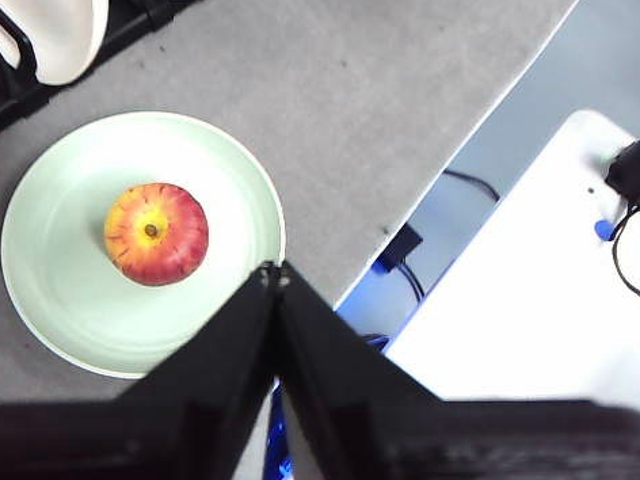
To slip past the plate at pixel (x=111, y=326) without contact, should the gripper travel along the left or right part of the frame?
Right.

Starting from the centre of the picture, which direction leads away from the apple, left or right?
Right.

